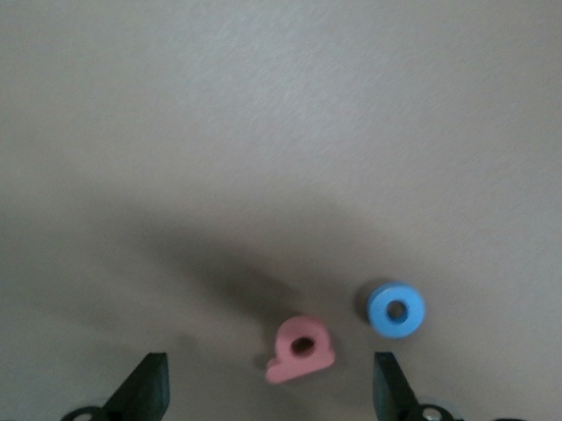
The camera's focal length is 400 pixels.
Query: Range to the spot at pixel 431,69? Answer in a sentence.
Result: The camera is 16.8 centimeters from the spot at pixel 431,69.
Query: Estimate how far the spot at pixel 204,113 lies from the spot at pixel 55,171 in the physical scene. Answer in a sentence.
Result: I'd say 7.1 centimeters.
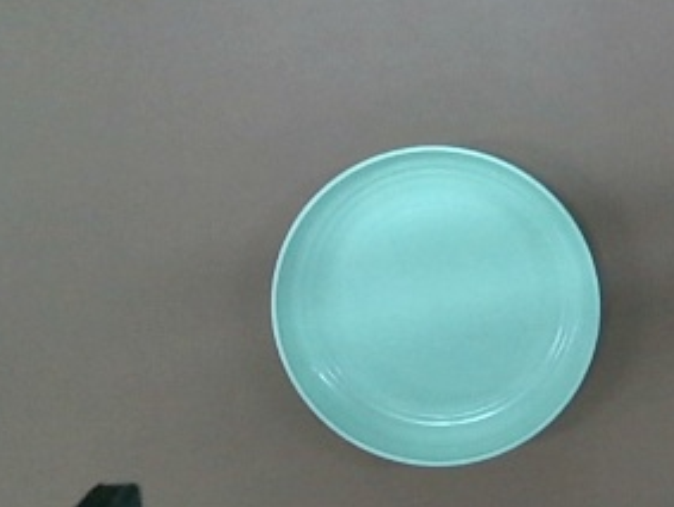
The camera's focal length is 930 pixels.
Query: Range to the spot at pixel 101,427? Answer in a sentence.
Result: The camera is 64.1 centimeters from the spot at pixel 101,427.
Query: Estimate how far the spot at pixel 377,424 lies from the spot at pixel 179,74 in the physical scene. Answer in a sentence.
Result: I'd say 24.9 centimeters.
